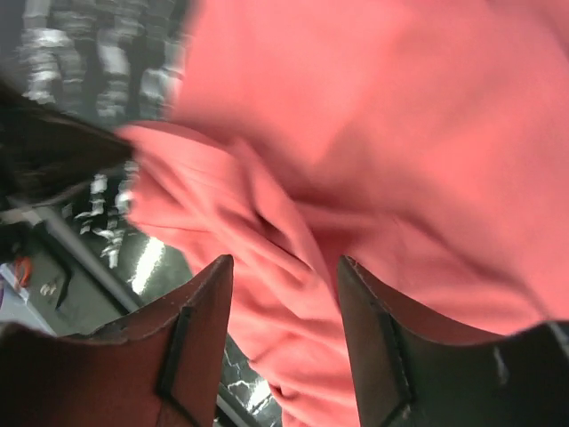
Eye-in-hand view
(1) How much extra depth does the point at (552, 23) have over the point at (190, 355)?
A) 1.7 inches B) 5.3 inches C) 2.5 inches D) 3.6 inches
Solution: C
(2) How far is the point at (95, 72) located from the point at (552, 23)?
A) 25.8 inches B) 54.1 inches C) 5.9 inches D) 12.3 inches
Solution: D
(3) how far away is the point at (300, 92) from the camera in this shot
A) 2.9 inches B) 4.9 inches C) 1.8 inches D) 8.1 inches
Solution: D
